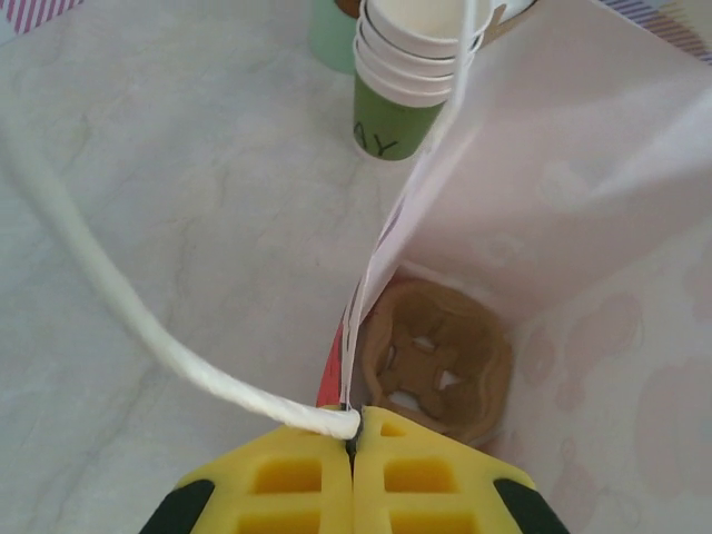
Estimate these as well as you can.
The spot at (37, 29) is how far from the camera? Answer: ~430 millimetres
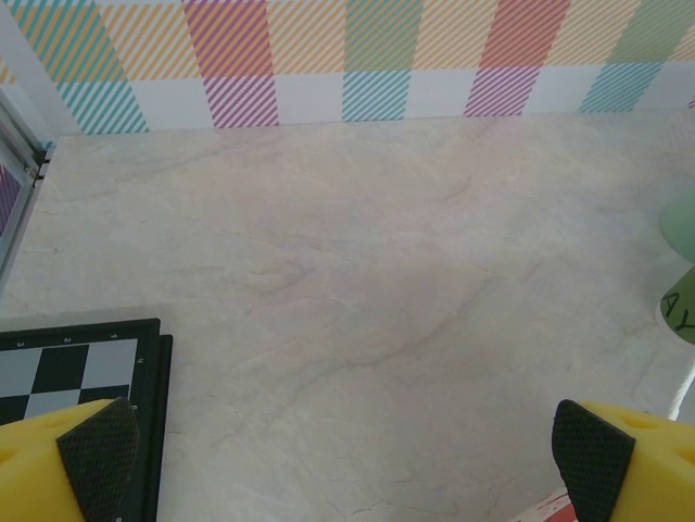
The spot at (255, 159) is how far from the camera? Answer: ~555 millimetres
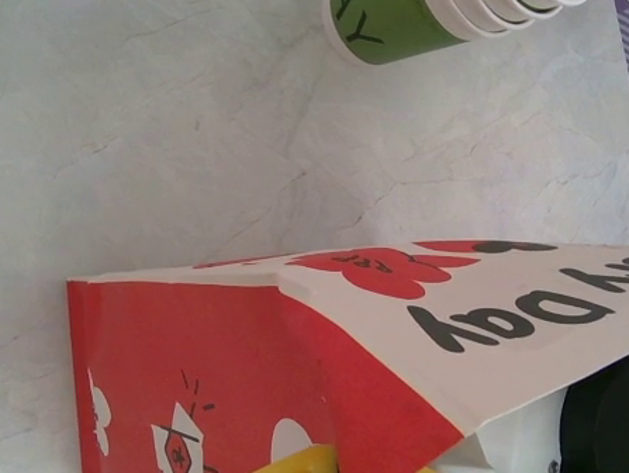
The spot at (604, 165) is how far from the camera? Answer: ~590 millimetres
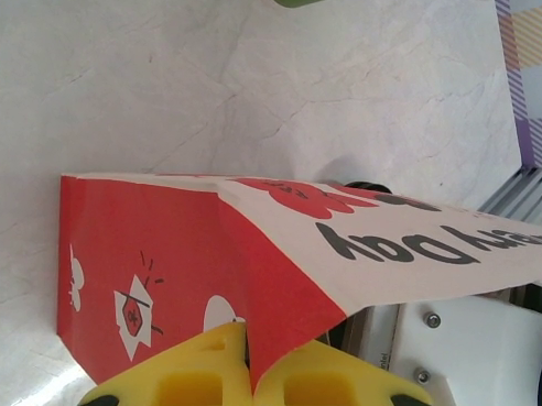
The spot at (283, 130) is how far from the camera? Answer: ~392 millimetres
